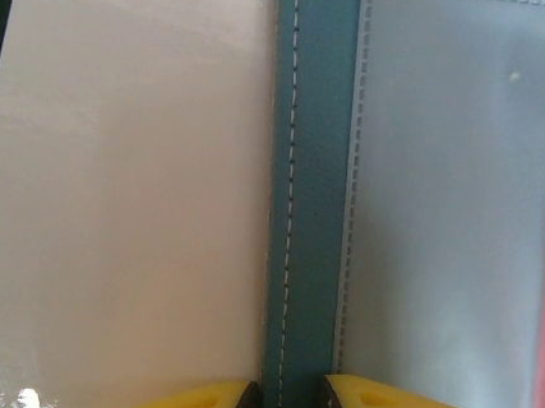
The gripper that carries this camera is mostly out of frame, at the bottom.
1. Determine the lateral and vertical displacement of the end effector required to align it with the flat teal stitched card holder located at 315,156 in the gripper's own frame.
Right 0.004 meters / up 0.043 meters.
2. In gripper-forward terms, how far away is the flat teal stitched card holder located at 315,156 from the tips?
Approximately 0.012 meters.
